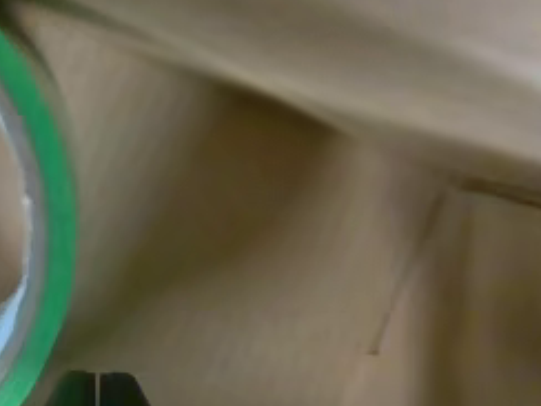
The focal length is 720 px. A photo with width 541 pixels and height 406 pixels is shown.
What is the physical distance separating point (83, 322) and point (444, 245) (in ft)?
0.264

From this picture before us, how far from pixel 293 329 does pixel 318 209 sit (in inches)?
1.07

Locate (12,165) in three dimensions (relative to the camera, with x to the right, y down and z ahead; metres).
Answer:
(-0.053, -0.007, 0.141)

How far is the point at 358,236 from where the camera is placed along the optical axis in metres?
0.166

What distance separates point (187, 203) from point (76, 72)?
0.120 feet

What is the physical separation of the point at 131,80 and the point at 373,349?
80mm

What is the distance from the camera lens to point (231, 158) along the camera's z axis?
0.156 meters

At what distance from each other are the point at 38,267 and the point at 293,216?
2.47 inches

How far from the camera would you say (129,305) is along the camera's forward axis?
156 millimetres

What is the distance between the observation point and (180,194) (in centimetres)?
15.5

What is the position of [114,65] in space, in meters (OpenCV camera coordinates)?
(-0.032, -0.029, 0.146)

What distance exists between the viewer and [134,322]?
157mm

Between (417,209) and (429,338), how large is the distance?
0.029 m

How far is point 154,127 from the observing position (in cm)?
15.1

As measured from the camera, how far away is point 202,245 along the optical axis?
0.518ft

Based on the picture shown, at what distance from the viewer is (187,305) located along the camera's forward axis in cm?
16.0

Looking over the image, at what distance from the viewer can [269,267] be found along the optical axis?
162mm

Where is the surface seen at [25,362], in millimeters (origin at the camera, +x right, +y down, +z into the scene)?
(-40, 26, 115)
